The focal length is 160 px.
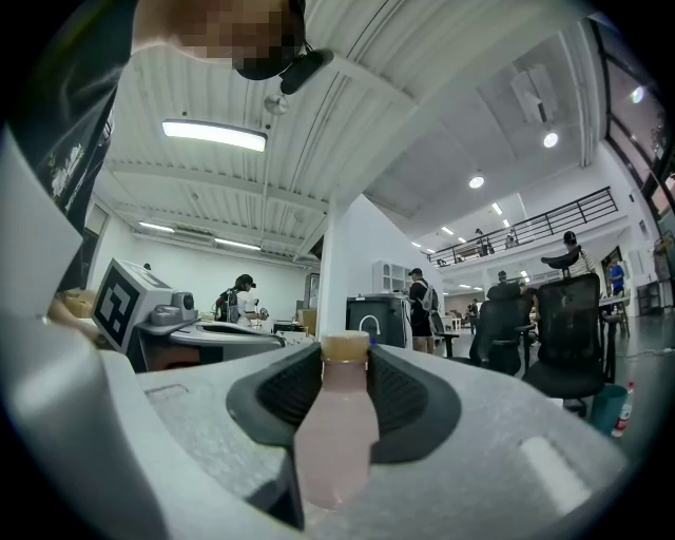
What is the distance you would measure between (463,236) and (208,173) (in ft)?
33.85

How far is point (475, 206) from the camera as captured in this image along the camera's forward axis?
5.21m

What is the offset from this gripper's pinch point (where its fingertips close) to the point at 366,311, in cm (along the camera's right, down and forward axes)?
(27.0, 45.5, 155.6)

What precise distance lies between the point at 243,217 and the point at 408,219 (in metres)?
7.48

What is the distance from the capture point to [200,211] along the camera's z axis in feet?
9.01

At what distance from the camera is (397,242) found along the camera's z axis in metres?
3.83

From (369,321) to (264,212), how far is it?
2.49 metres

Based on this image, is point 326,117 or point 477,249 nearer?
point 326,117

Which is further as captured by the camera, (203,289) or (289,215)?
(203,289)

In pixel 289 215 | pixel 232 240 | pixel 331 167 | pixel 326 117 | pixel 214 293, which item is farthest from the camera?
pixel 214 293

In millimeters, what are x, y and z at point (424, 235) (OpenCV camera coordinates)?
(4549, -1591, 8150)

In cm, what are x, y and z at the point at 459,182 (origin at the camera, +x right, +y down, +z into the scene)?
(449.1, -312.8, 489.8)

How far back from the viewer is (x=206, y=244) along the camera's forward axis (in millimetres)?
3763

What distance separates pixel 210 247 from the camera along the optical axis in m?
3.88

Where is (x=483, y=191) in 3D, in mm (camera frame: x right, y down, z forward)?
(5547, -2870, 4687)

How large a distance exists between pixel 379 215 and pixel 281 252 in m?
2.98

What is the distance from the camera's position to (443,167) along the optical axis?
4499mm

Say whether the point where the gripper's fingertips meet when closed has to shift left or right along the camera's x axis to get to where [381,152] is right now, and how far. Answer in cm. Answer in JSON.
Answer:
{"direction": "right", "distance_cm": 39.1}

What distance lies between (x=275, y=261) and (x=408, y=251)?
3.82 m

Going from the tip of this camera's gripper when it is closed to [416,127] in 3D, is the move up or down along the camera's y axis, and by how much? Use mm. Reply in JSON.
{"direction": "up", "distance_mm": 1234}

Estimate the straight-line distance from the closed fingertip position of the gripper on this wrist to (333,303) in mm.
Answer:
1751

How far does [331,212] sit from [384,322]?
1588 millimetres

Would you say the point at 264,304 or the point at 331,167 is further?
the point at 264,304

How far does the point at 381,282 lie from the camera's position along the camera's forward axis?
10.113 ft

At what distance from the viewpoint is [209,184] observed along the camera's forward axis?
1794 mm

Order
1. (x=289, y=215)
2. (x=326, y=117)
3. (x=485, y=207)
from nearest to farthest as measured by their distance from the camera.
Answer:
1. (x=326, y=117)
2. (x=289, y=215)
3. (x=485, y=207)

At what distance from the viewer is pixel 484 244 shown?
492.9 cm
